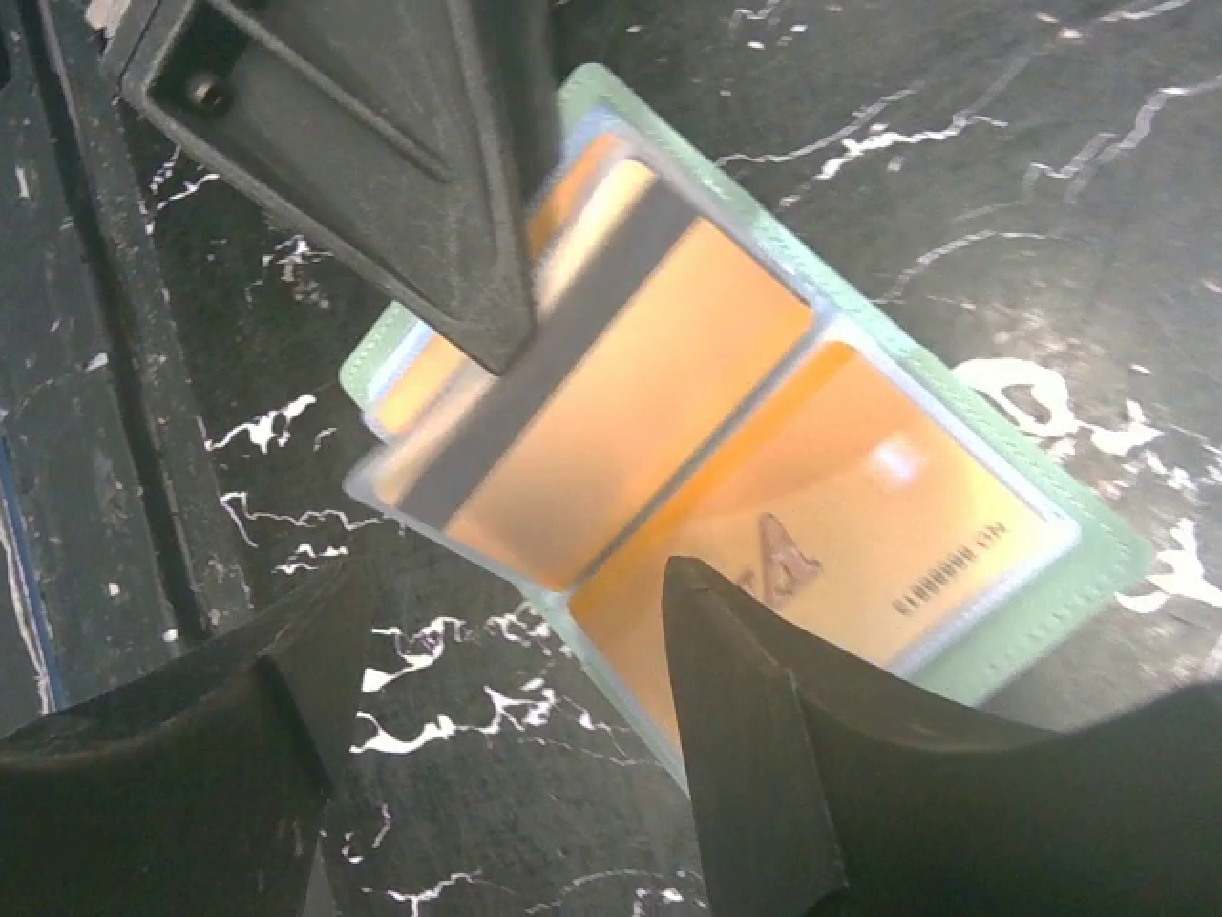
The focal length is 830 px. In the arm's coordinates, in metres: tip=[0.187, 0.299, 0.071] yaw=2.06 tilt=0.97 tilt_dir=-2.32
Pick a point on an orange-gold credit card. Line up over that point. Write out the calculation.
Orange-gold credit card: pixel (545, 449)
Spot straight below the gripper: (564, 549)
Gap right in the picture ≈ 0.001 m
Gap up in the picture ≈ 0.022 m
Picture right, in the arm's axes = (cos(yaw), sin(yaw)) = (cos(2.06), sin(2.06)) = (-0.470, 0.883)
Picture up, in the arm's axes = (-sin(yaw), cos(yaw)) = (-0.883, -0.470)
Move = gap right × picture right + gap up × picture up = 0.001 × (-0.470, 0.883) + 0.022 × (-0.883, -0.470) = (-0.020, -0.009) m
Goal = tip + move = (0.187, 0.299) + (-0.020, -0.009) = (0.167, 0.290) m
Length of the move = √((-0.020)² + (-0.009)²) = 0.022 m
Lined up before moving (within 0.02 m)? 0.022 ≥ 0.02, so no
